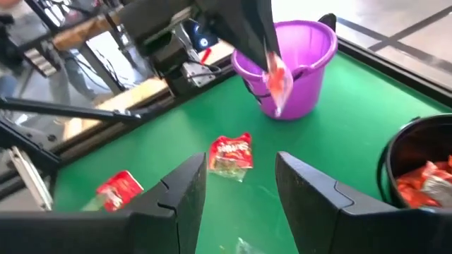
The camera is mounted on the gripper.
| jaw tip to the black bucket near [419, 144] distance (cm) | 27 |
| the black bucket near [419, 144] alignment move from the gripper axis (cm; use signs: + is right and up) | [22, -6] |
